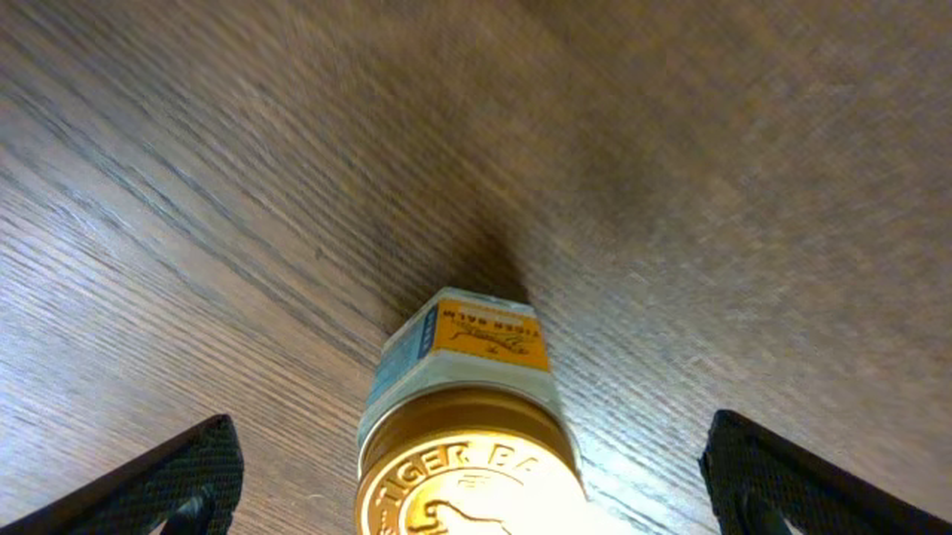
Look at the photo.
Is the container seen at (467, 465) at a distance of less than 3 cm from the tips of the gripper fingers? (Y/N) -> Y
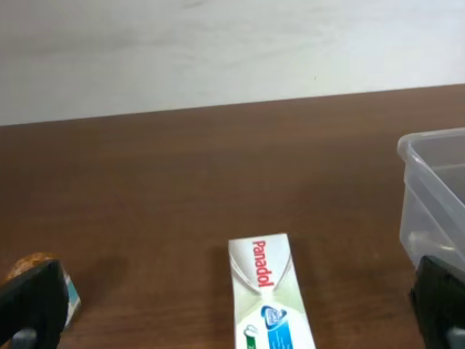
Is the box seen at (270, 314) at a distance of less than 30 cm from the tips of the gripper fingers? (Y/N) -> Y
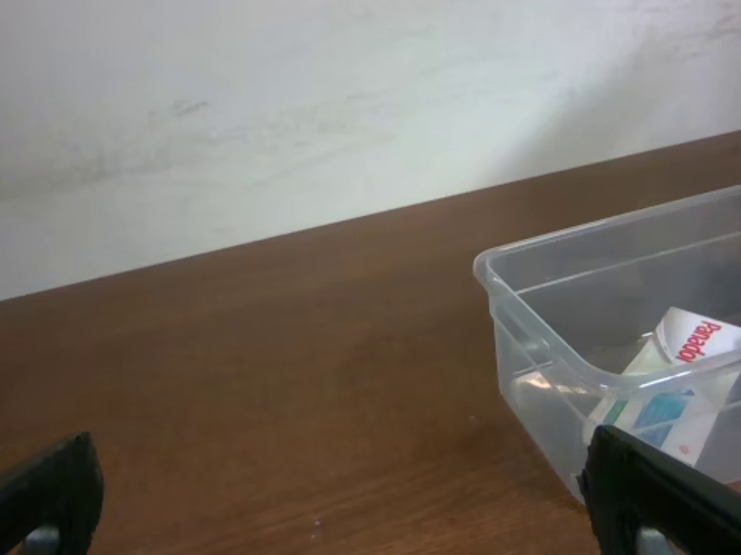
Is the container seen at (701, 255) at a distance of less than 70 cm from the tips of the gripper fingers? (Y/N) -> Y
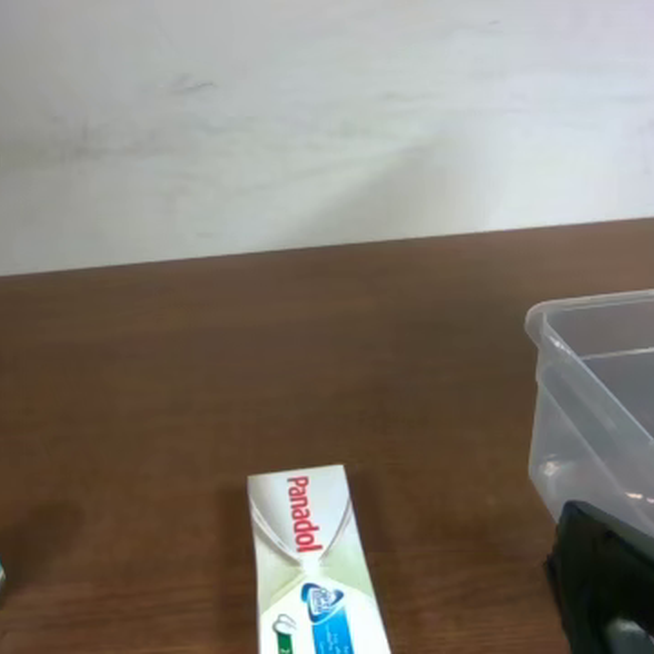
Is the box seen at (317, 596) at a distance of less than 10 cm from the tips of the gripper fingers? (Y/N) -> N
